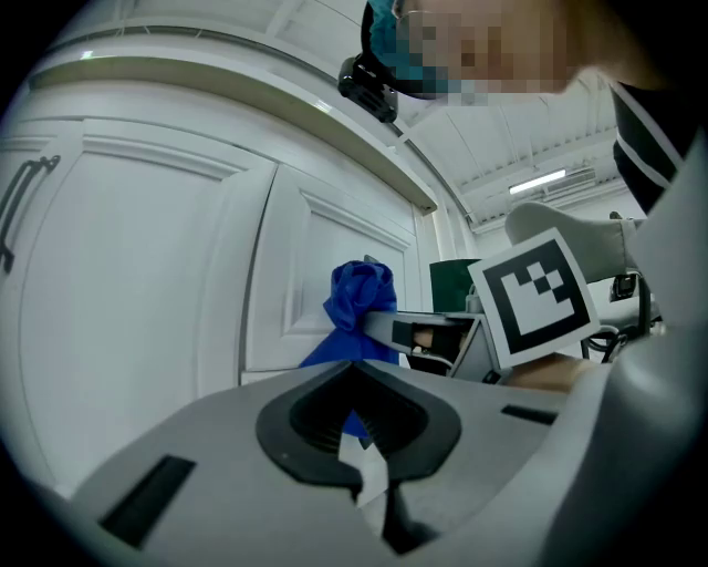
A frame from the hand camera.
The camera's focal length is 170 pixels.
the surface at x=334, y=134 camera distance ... 212 mm
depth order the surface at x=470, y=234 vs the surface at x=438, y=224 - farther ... The surface at x=470, y=234
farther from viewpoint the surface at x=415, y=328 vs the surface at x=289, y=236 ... The surface at x=289, y=236
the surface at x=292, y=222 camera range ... 168 mm
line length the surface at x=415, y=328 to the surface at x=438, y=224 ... 2633 mm
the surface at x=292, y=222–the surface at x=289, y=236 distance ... 18 mm
